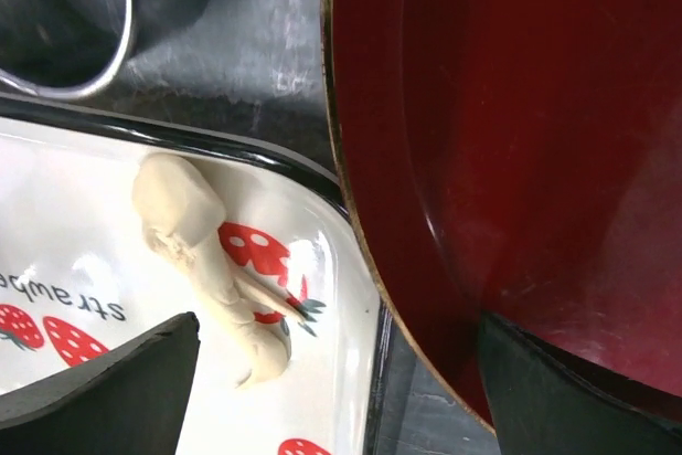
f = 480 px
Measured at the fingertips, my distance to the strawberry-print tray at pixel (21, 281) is 16.6 centimeters.
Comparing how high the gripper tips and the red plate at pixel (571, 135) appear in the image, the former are lower.
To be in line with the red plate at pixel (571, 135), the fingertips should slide 5.6 centimeters right.
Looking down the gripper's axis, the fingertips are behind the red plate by 1.4 centimeters.
